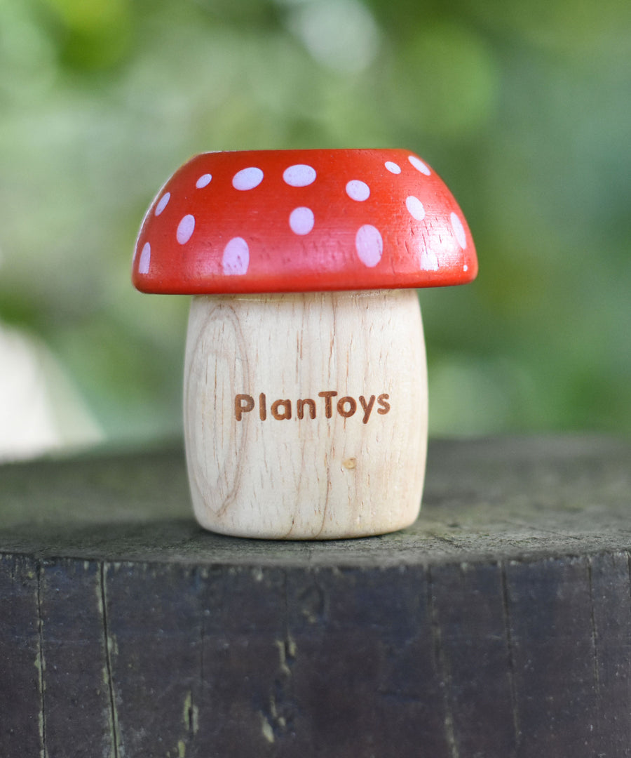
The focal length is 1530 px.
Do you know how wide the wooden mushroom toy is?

about 6.5cm

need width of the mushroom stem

about 4.2cm

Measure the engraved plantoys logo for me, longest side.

about 2.6cm

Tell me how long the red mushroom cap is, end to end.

about 5.3cm

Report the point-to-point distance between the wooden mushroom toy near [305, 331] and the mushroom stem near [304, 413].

about 1.4cm

